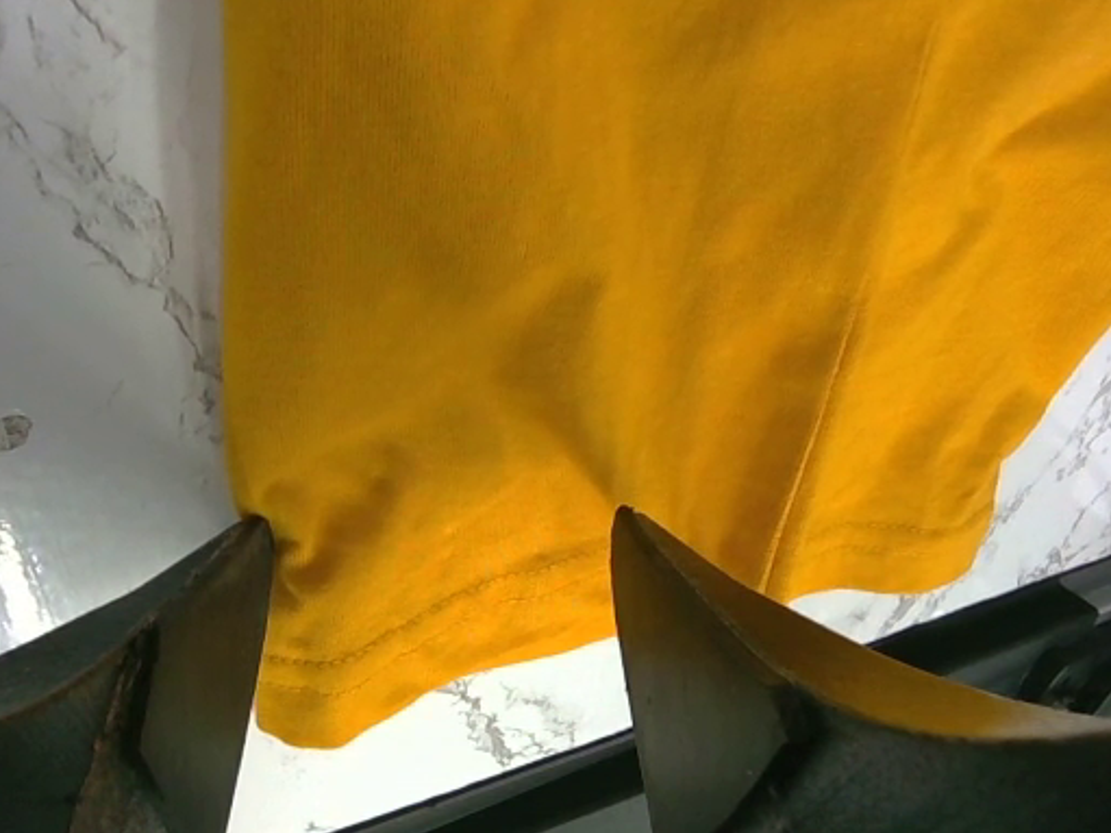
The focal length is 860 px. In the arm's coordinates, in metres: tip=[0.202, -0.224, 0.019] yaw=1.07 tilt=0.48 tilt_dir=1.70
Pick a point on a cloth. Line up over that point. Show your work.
Cloth: pixel (709, 216)
Spot straight below the gripper: (421, 510)
Gap right in the image ≈ 0.056 m
Gap up in the image ≈ 0.046 m
Image right, in the arm's axes = (cos(yaw), sin(yaw)) = (cos(1.07), sin(1.07)) = (0.480, 0.877)
Image up, in the arm's axes = (-sin(yaw), cos(yaw)) = (-0.877, 0.480)
Move = gap right × image right + gap up × image up = 0.056 × (0.480, 0.877) + 0.046 × (-0.877, 0.480) = (-0.013, 0.071) m
Target = tip + move = (0.202, -0.224) + (-0.013, 0.071) = (0.189, -0.153) m
Distance to move = √((-0.013)² + 0.071²) = 0.072 m
Lined up before moving (within 0.02 m)? 0.072 ≥ 0.02, so no
